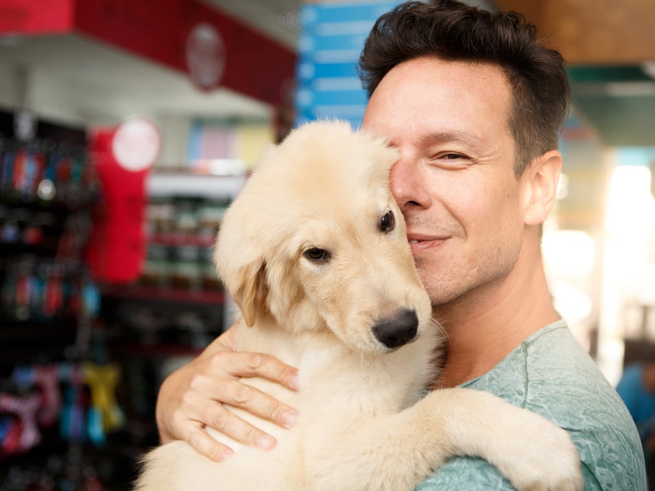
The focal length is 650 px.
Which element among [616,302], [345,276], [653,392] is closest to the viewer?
[345,276]

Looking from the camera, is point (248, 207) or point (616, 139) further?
point (616, 139)

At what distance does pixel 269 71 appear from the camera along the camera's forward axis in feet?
34.2

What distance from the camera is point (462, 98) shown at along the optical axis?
1597mm

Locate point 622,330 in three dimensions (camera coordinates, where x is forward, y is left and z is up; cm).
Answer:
(371, -169, -49)

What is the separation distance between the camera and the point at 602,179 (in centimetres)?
457

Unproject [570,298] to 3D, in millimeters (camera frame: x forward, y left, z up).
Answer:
(6926, -2599, -570)

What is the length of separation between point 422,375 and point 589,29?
91.3 inches

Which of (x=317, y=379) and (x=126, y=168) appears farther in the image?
(x=126, y=168)

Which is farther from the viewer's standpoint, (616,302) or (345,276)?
(616,302)

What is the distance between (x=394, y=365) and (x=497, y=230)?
1.40ft

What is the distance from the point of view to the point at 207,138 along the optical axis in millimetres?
13981

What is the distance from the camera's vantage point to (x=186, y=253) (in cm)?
604

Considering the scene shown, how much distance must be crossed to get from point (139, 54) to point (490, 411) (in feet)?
22.9

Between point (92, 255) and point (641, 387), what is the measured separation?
4884 mm

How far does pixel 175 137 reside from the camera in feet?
44.6

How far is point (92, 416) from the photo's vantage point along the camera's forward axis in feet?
18.9

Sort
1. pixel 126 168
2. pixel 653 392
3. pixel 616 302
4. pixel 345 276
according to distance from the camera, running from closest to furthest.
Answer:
pixel 345 276 → pixel 653 392 → pixel 616 302 → pixel 126 168

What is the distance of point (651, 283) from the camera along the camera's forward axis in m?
3.71

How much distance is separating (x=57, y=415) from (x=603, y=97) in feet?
15.9

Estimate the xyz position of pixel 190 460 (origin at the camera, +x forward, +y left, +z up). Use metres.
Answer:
(1.63, 0.34, -0.54)

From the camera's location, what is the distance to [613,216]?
4071 millimetres

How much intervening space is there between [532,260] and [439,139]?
0.47 meters
